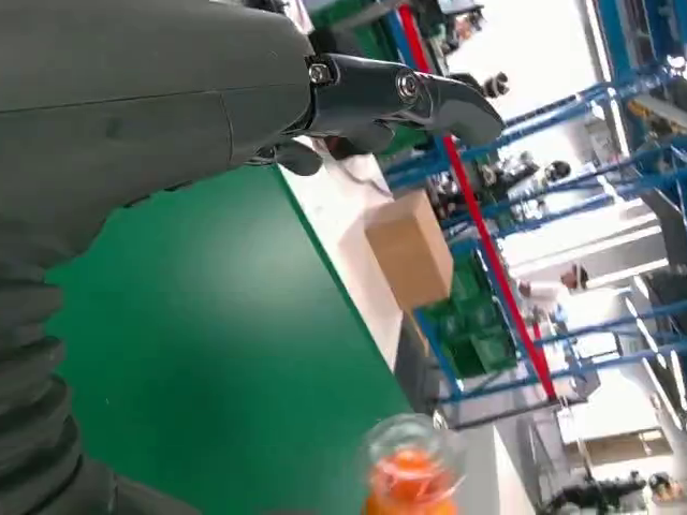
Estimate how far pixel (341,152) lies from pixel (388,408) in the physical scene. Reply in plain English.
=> Straight line: 49cm.
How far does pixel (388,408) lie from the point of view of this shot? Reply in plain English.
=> Roughly 76cm.
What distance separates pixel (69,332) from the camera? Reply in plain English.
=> It's about 31cm away.
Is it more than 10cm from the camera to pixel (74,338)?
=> Yes.
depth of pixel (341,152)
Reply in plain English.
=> 91cm or so.
